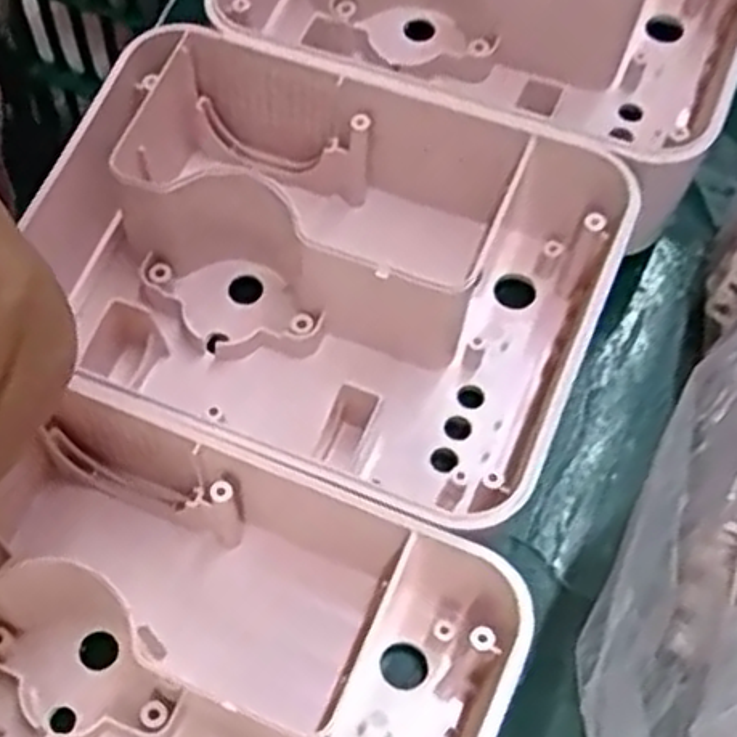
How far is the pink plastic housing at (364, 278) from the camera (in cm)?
24.5
